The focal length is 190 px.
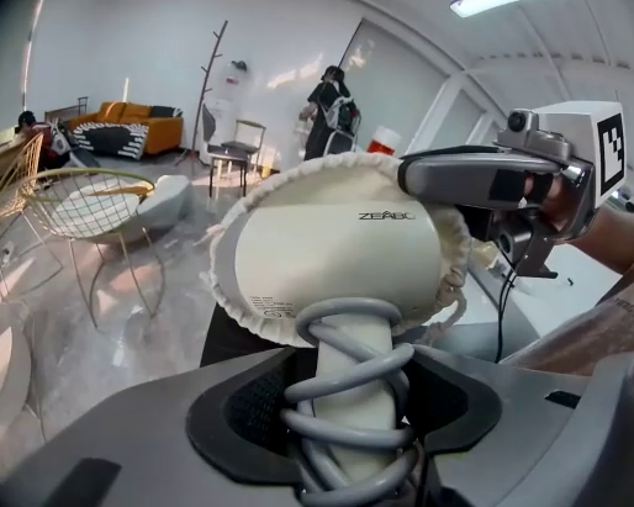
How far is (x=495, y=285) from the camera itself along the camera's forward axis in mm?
459

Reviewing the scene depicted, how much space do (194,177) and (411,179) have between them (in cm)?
249.0

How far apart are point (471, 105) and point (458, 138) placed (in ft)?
2.253

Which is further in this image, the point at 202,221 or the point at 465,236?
the point at 202,221

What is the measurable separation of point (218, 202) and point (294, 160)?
3.553 feet

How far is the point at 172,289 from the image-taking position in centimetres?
92.4

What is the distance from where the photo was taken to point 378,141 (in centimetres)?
36.6

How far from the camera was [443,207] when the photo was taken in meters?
0.098

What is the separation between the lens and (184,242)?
1.207 meters

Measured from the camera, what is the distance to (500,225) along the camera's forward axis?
0.117 metres

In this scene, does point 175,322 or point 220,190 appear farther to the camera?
point 220,190

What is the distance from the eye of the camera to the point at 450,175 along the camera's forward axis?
8.5 centimetres

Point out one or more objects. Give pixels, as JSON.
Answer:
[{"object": "cord", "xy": [348, 436]}]

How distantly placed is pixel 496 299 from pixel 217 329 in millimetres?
652

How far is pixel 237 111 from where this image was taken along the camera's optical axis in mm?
2111

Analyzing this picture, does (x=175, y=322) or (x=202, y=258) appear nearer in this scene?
(x=175, y=322)

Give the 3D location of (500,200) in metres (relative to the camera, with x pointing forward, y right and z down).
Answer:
(0.077, 0.106, -0.032)

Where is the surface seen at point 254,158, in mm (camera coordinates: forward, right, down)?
(2466, -900, -1329)
